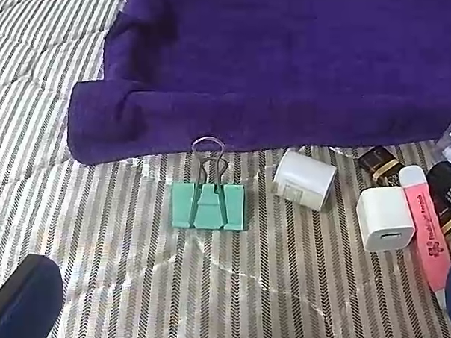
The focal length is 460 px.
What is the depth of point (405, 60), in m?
0.37
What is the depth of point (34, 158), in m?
0.28
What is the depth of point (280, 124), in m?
0.29
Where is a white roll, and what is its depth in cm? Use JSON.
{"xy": [304, 179], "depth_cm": 25.3}
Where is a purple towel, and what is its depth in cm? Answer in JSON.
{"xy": [315, 51], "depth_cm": 36.7}
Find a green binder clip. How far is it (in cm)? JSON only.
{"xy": [208, 204], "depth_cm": 25.4}
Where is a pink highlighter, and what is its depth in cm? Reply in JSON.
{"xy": [428, 227], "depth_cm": 24.0}
